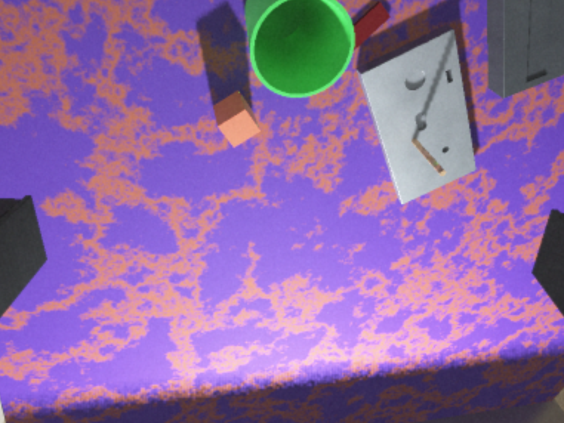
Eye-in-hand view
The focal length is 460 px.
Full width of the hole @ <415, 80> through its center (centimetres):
2.4 cm
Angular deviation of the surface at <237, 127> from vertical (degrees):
90°
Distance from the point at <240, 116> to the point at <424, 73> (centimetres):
20.5 cm
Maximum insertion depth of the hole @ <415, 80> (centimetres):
0.4 cm
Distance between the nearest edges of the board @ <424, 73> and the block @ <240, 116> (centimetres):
11.7 cm
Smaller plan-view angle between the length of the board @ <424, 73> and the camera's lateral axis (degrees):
68°
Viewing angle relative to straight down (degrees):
42°
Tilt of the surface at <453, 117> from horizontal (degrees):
0°
